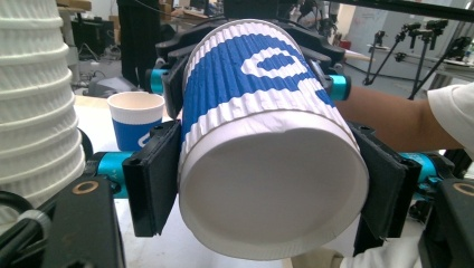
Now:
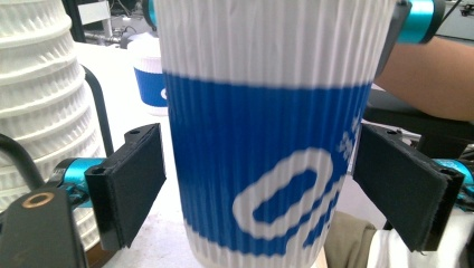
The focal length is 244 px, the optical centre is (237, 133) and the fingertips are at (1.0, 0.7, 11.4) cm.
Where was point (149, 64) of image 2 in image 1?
[128, 116]
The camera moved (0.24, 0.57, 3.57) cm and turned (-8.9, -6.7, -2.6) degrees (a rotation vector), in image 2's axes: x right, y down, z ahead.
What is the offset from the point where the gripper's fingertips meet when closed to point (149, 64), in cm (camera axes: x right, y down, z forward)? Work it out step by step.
Same point in image 1: (128, 116)
Lens distortion: small
With the camera's turn undone = (128, 116) rotated by (8.9, 6.7, 2.6) degrees = (160, 75)
Disparity in x = 160 - 149 = 11 px
Pixels from centre = 160 - 237 = -77 px
Depth = (focal length · move right - pixels from centre · move ahead) / disparity = (244 · 0.24 - (-77) · 3.57) / 11 = (58.56 - (-274.89)) / 11 = 333.45 / 11 = 30.3 cm
Right of the camera ≈ -11.0 cm
Down from the camera ≈ -8.8 cm
Offset = (right, down, depth) - fingertips = (-11.0, -8.8, 30.3) - (1.0, 0.7, 11.4) = (-12.0, -9.5, 18.9) cm
Would the fingertips close on that exact spot? no
